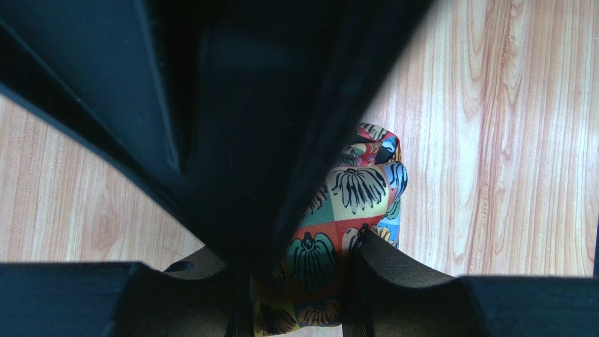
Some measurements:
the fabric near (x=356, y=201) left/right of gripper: Right
